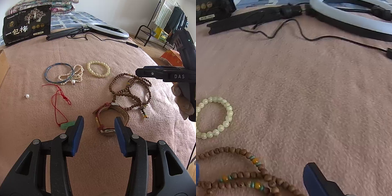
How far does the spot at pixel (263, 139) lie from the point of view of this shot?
About 17.2 cm.
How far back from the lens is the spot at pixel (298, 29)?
About 31.4 cm.
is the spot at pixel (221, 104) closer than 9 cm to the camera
No.
